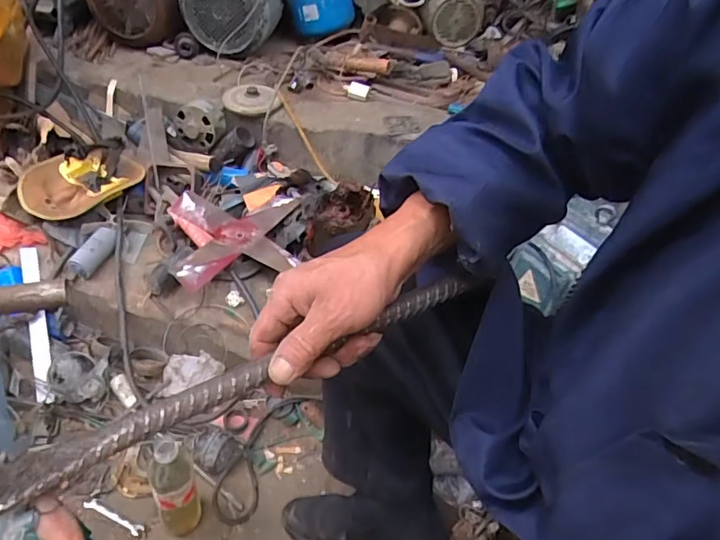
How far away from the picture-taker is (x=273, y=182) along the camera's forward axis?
3.936 ft

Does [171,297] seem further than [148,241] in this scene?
No

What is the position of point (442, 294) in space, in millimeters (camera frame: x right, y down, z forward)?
(68, 20, 452)

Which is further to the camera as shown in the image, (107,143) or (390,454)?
(107,143)

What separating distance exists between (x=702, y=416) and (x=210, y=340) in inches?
35.44

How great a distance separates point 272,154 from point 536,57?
97.8 cm

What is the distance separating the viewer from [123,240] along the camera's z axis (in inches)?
42.34

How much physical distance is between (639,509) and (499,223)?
0.212 metres

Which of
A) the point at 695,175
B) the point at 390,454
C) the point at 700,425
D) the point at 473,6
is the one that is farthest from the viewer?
the point at 473,6

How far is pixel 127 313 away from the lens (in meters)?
1.038

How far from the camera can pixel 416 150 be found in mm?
427

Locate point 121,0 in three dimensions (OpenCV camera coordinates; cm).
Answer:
(-68.8, -77.6, 147.6)

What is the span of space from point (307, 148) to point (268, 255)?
426 millimetres

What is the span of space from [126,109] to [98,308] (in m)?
0.618

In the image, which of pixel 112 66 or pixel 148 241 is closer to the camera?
pixel 148 241

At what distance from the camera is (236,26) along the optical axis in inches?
57.60

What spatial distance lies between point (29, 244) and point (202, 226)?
15.27 inches

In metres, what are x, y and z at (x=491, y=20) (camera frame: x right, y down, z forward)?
(0.451, -0.865, 1.869)

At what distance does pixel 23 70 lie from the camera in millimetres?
1282

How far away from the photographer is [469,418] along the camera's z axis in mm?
490

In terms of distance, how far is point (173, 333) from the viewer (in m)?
1.027

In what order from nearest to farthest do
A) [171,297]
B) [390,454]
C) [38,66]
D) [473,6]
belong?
[390,454] < [171,297] < [38,66] < [473,6]

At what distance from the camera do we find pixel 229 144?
4.351 ft
